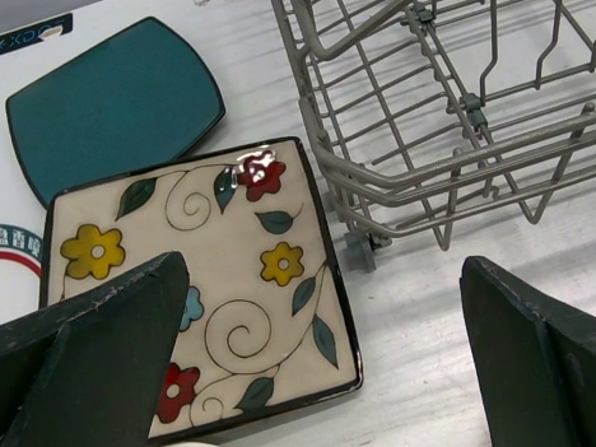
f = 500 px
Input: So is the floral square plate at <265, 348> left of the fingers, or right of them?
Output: I'd say left.
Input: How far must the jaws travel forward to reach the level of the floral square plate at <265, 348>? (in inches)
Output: 2 in or so.
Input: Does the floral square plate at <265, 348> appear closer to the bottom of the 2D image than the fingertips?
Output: Yes.
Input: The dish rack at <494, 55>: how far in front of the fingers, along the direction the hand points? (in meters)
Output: Looks like 0.25 m.
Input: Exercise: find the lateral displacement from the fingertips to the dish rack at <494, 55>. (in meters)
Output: Should be 0.12 m to the right.
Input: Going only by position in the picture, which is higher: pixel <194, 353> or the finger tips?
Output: In the picture, the finger tips appear higher than pixel <194, 353>.
